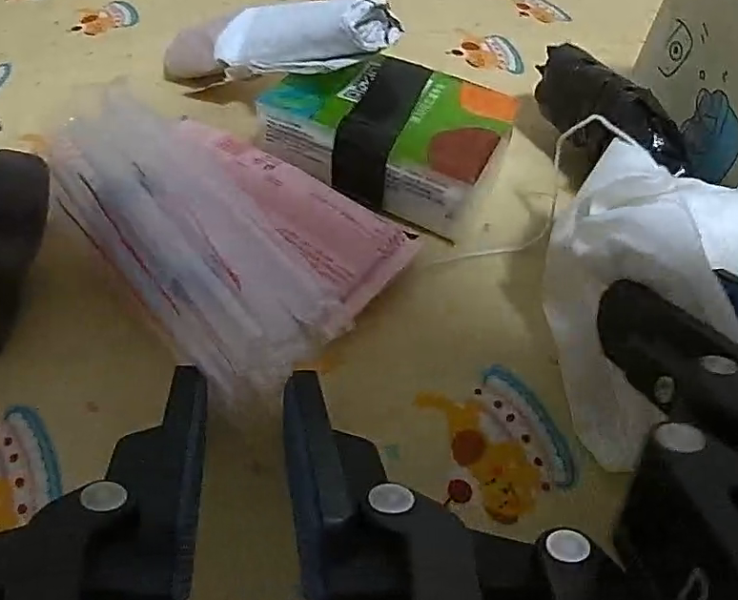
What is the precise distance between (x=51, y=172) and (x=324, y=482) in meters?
0.116

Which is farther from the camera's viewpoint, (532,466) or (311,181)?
(311,181)

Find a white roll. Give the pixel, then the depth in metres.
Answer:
(298, 34), 0.172 metres

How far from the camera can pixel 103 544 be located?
0.226 feet

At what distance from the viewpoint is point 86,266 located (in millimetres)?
151

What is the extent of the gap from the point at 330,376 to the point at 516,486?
0.171 feet

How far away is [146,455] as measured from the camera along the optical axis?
8.7 centimetres

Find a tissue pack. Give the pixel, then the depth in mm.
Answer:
(394, 137), 165 mm

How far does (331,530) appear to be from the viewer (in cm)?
7.6

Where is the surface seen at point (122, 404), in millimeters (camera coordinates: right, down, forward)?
(-56, 26, 128)

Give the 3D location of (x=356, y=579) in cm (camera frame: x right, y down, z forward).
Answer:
(0.0, 3.7, 7.2)

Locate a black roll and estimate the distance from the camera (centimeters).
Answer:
(603, 110), 18.0 centimeters

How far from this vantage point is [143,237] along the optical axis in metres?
0.127

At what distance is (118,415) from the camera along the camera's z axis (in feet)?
0.413

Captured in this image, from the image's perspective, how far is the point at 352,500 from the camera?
8.2cm

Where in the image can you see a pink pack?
(317, 223)

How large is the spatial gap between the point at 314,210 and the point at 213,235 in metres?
0.039

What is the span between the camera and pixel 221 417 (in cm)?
12.9

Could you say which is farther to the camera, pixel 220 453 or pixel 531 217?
pixel 531 217

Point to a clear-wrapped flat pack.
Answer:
[164, 234]

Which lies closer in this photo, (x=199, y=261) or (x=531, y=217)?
(x=199, y=261)

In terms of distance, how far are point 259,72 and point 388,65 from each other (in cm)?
4.4
